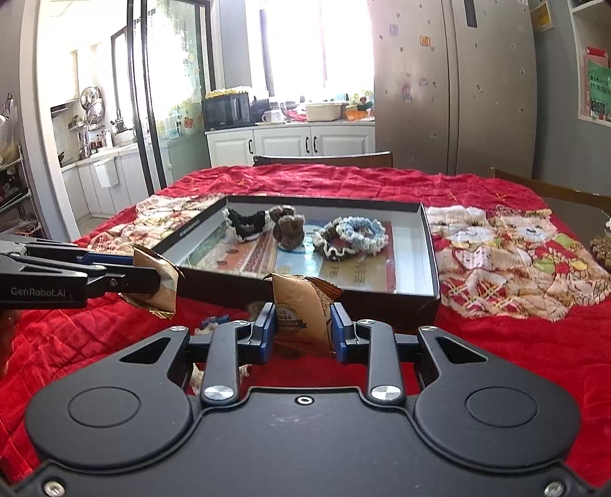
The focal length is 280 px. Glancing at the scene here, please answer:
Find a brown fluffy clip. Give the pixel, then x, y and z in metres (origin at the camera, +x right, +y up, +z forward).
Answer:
(288, 226), at (-0.019, 0.018, 0.345)

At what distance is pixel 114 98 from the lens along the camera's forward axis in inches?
112.34

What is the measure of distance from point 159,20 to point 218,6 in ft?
1.997

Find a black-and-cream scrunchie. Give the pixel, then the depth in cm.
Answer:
[246, 222], 41.2 cm

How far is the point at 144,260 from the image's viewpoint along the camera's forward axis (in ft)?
0.617

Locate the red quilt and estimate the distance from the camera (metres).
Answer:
[497, 344], 0.191 metres

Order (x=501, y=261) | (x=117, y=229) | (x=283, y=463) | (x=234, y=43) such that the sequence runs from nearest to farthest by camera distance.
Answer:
(x=283, y=463) < (x=501, y=261) < (x=117, y=229) < (x=234, y=43)

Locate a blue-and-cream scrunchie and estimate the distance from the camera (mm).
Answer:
[349, 235], 329 mm

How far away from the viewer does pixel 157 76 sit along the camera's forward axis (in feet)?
5.559

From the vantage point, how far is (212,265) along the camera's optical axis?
0.337m

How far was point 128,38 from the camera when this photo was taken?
4.254ft

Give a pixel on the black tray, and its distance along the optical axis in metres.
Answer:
[430,245], 0.285 metres

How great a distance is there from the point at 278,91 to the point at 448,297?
2.433 m

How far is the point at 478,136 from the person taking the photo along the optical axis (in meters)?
1.181

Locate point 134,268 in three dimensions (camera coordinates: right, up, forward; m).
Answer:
(-0.116, -0.019, 0.170)

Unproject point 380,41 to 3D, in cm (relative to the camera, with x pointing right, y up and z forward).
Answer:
(38.0, 99.5, 113.3)

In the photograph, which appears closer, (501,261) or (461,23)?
(501,261)

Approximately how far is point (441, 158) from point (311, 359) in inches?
55.22

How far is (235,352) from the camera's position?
0.243 ft

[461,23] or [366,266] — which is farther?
[461,23]

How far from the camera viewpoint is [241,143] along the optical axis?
2051mm

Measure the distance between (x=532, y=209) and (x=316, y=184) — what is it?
0.456 m
